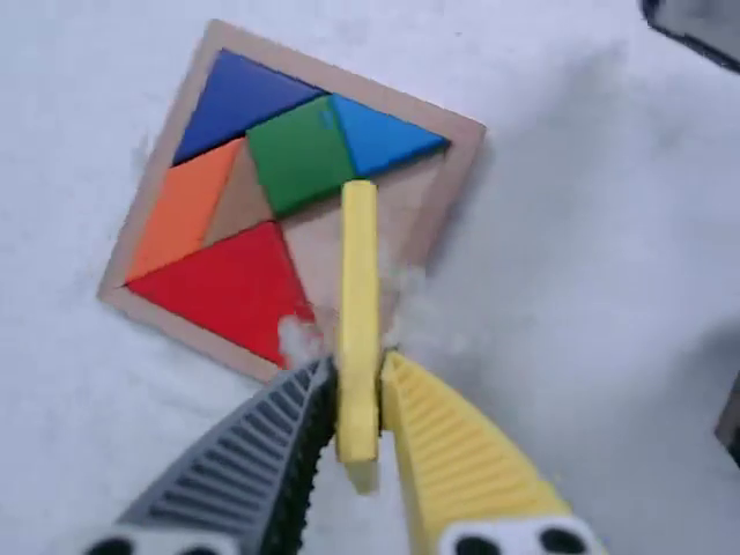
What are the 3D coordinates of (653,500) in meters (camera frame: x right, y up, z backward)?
(0.104, -0.081, -0.185)

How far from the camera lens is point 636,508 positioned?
186 mm

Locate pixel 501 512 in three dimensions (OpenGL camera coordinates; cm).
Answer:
(2.3, -3.9, -8.5)

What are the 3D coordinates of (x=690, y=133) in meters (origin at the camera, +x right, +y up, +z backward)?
(0.114, 0.047, -0.181)

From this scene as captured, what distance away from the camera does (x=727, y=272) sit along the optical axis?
0.179m

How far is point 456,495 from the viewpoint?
0.089 m

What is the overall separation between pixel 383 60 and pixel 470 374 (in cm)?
12.2

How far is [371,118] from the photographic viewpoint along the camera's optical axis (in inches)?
7.78

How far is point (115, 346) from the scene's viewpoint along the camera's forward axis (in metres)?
0.223

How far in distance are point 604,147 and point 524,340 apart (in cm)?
7.3

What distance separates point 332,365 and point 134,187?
13.9cm

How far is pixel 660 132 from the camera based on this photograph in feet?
0.599

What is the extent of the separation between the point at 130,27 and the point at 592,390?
0.749ft

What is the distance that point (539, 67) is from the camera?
0.189 meters

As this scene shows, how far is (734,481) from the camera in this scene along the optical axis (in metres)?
0.180

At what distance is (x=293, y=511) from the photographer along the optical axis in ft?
0.301

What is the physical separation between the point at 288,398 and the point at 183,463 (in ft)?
0.084

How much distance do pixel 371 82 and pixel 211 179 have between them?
7.4 cm
